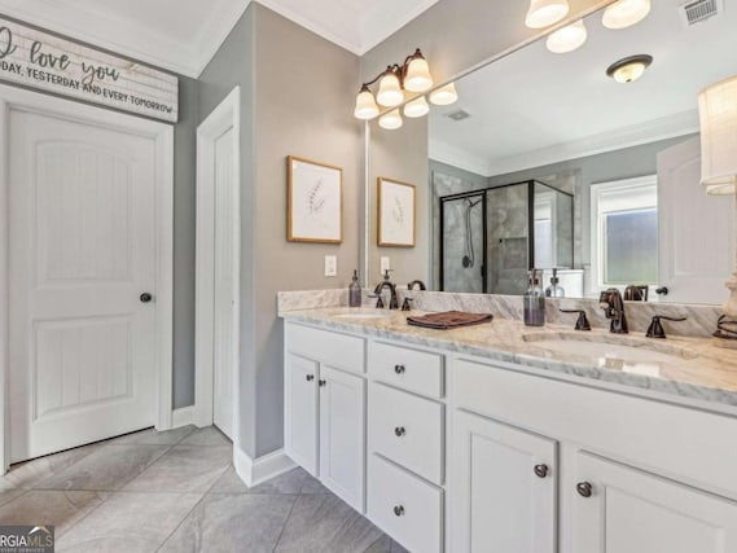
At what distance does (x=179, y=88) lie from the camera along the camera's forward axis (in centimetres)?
255

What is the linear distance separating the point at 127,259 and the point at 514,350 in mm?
2489

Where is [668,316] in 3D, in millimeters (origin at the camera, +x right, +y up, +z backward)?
(995, -133, -1098)

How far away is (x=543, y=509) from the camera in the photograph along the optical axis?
87 centimetres

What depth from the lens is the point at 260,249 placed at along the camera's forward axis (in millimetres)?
1844

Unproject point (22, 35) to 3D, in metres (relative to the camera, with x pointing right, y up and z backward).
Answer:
(-1.86, 1.30, -1.98)

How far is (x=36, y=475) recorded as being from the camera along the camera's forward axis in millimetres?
1950

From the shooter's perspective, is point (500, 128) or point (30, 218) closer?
point (500, 128)

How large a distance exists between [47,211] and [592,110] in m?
2.88

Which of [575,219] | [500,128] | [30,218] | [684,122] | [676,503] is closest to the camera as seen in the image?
[676,503]

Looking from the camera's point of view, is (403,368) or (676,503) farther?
(403,368)

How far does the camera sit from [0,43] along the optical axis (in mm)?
1928

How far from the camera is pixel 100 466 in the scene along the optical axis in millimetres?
2035

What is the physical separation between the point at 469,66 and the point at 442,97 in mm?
193

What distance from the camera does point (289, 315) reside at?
1.83 metres

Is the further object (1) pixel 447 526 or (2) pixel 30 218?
(2) pixel 30 218

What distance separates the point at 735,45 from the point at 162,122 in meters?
2.93

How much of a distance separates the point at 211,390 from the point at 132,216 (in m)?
1.31

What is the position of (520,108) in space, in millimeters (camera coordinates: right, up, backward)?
(678, 749, -1513)

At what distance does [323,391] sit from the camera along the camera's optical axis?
5.30 ft

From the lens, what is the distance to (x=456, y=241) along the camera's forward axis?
70.8 inches

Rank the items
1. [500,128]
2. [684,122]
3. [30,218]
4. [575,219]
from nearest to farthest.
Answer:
[684,122] < [575,219] < [500,128] < [30,218]

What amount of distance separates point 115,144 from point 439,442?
8.65 ft
